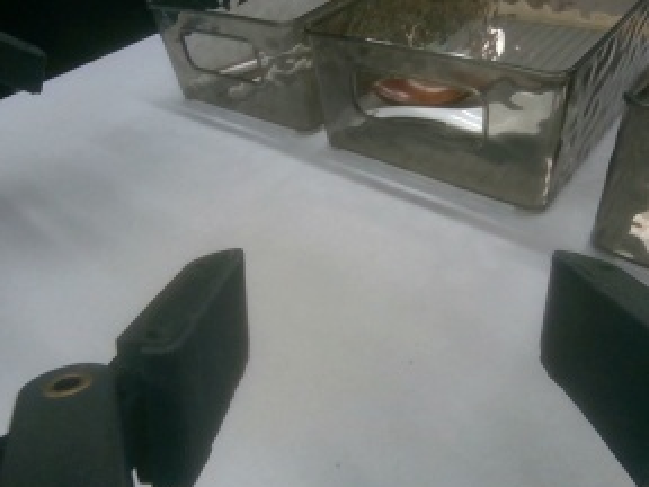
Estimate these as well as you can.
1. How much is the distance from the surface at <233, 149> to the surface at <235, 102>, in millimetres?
Around 53 millimetres, point to point.
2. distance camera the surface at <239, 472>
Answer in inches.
It's 7.1 inches away.
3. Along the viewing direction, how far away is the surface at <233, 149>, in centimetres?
That's 34.7 centimetres.
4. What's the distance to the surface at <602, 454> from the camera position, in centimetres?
Around 16.1 centimetres.
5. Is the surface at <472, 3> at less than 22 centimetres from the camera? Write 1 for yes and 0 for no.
0
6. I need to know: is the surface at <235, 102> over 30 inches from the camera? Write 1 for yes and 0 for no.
0
